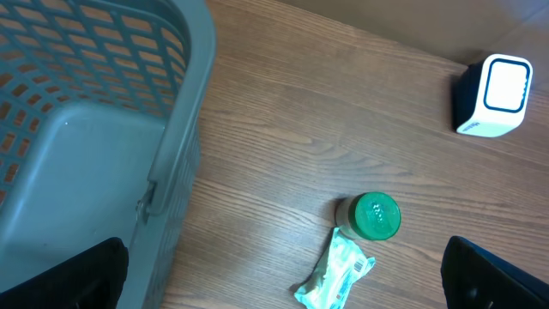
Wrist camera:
Should a centred tool travel towards or away from the left side of the frame to grab the jar?
Answer:
away from
If the jar were pushed a little toward the left edge of the frame, would it get farther from the centre?
Answer:
no
